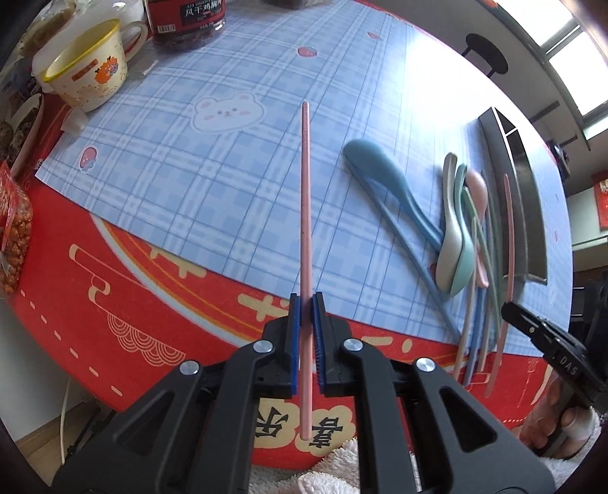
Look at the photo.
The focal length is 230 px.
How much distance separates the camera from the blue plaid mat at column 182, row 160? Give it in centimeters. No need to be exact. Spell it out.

Sixteen centimetres

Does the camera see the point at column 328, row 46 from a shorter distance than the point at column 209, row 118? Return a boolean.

False

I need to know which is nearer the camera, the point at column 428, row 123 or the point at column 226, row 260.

The point at column 226, row 260

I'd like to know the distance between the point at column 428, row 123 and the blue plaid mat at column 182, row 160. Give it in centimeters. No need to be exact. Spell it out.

Twenty-seven centimetres

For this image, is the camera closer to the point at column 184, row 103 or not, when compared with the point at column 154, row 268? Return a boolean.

False

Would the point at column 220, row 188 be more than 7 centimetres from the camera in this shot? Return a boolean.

True

